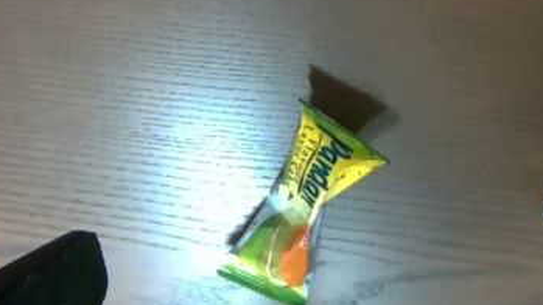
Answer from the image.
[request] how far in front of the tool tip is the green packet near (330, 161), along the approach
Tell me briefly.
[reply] Around 14.7 cm forward.
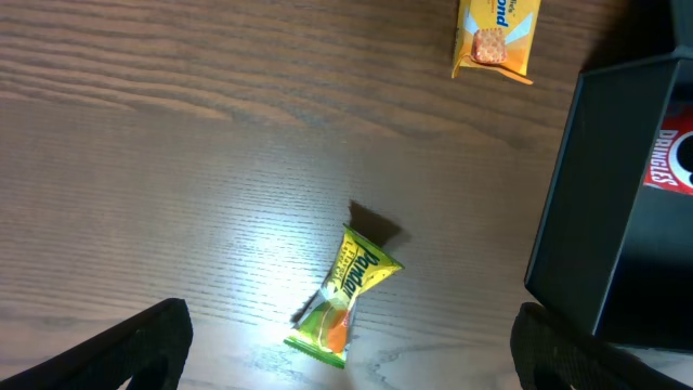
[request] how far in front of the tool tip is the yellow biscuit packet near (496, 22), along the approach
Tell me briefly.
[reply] Around 19.1 cm forward.
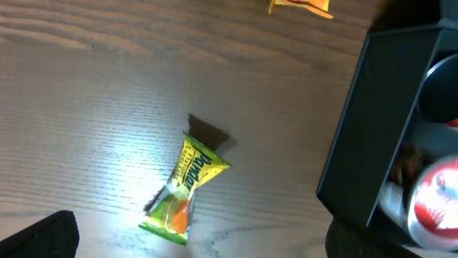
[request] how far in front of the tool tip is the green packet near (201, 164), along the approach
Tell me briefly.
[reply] Around 14.9 cm forward.
